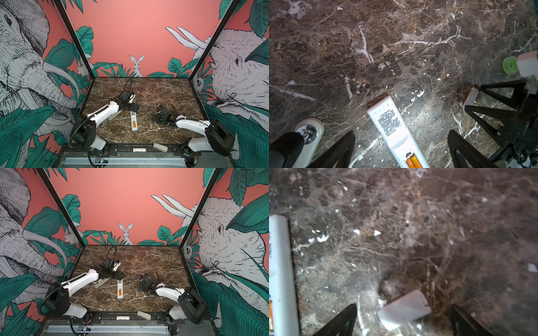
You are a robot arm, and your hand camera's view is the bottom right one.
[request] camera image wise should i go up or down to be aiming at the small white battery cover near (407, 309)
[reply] Down
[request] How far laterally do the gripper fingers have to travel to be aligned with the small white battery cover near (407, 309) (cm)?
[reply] 0.7 cm to the right
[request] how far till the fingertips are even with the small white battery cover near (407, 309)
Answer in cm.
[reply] ~0.8 cm
